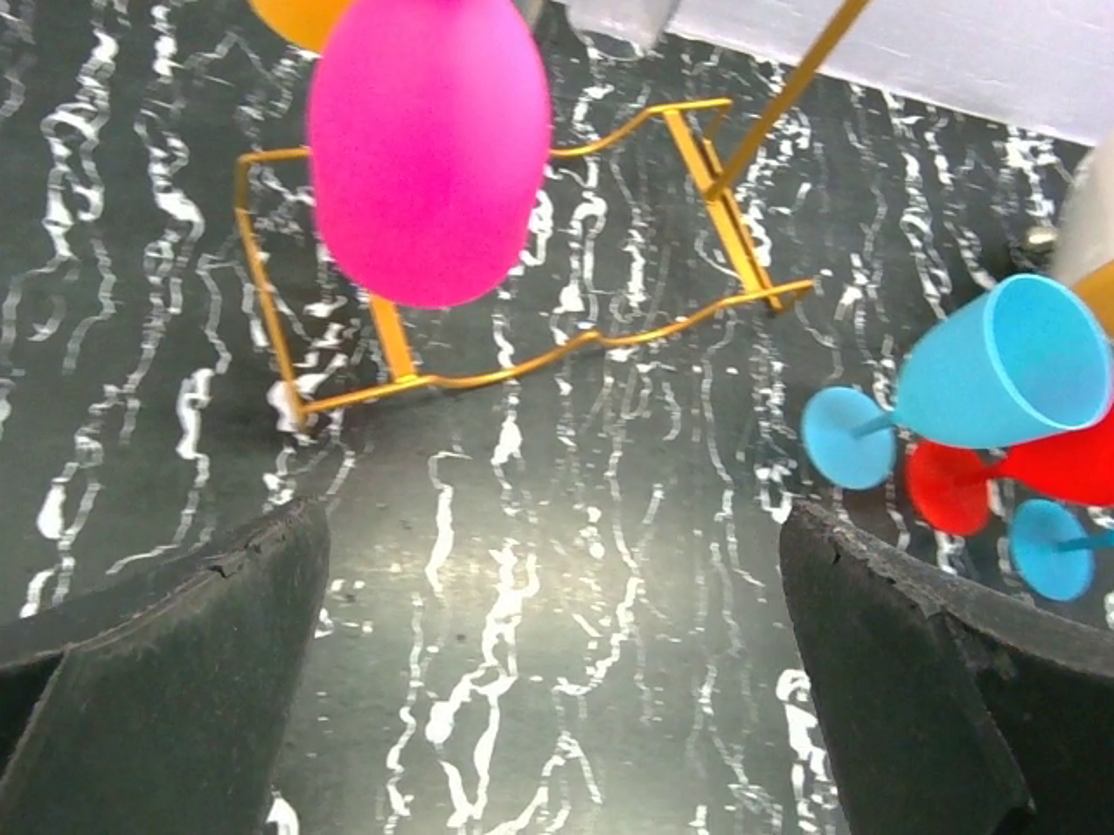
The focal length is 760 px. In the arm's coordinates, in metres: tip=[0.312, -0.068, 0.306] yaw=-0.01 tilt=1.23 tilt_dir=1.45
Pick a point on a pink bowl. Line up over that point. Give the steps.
Pink bowl: at (429, 148)
Going straight down, the gripper lands at: (402, 625)
Error right in the picture ≈ -0.026 m, ignoring height (the point only appears right of the landing spot because of the viewpoint)
Error up in the picture ≈ 0.115 m
Picture right, in the arm's axes = (cos(yaw), sin(yaw)) = (cos(-0.01), sin(-0.01)) = (1.000, -0.010)
Picture up, in the arm's axes = (-sin(yaw), cos(yaw)) = (0.010, 1.000)
Move = error right · picture right + error up · picture up = -0.026 · (1.000, -0.010) + 0.115 · (0.010, 1.000) = (-0.025, 0.115) m
Target = tip + move = (0.312, -0.068) + (-0.025, 0.115) = (0.287, 0.047) m
Length of the move = √((-0.025)² + 0.115²) = 0.118 m
Lined up before the move (within 0.02 m)? 0.118 ≥ 0.02, so no
